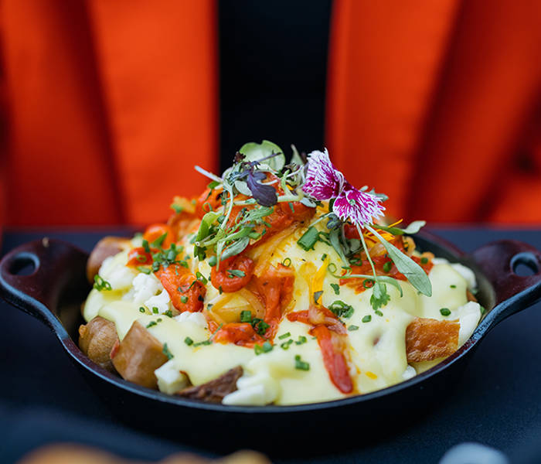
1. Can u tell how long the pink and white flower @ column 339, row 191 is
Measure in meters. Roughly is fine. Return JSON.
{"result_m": 0.03}
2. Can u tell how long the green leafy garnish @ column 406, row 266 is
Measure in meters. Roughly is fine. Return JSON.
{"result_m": 0.04}
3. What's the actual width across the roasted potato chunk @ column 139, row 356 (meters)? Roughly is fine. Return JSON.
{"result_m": 0.02}
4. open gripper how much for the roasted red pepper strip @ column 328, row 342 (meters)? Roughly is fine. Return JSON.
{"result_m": 0.01}
